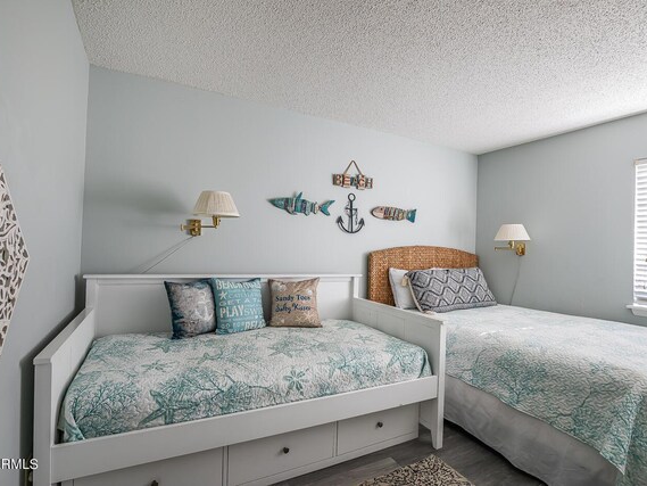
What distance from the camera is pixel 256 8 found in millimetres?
1547

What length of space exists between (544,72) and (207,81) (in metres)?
2.23

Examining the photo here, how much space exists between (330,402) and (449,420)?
44.2 inches

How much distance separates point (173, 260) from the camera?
2222 mm

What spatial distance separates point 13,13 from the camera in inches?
35.9

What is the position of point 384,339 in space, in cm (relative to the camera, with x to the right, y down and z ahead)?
(39, 62, 204)

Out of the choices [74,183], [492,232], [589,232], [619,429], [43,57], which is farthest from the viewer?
[492,232]

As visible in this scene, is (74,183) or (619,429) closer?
(619,429)

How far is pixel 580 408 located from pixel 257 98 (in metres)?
2.76

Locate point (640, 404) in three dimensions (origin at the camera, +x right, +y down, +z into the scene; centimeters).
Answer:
(137, 70, 143)

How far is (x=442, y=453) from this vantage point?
6.23 feet

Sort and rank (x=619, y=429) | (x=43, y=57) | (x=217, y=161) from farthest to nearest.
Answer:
1. (x=217, y=161)
2. (x=619, y=429)
3. (x=43, y=57)

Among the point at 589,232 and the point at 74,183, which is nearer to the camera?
the point at 74,183

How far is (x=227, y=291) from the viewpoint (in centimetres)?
208

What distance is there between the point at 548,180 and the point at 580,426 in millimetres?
2412

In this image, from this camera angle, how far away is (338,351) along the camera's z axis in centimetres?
177

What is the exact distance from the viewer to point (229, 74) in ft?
6.98

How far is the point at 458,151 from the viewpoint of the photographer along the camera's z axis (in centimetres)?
368

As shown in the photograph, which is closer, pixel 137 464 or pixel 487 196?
pixel 137 464

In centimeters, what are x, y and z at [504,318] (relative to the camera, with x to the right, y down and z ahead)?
(147, 61, 265)

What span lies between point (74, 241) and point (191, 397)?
1.24 m

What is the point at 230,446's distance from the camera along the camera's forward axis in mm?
1445

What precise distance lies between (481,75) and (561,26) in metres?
0.49
